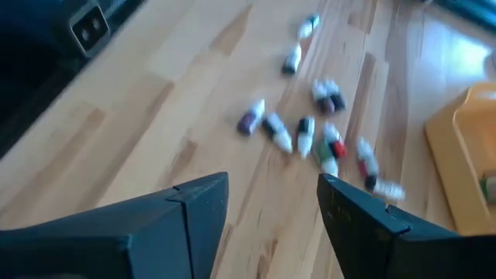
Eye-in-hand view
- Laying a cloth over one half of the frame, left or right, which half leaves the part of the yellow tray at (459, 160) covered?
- Right.
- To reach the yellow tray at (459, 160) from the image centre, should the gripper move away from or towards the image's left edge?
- Away from.
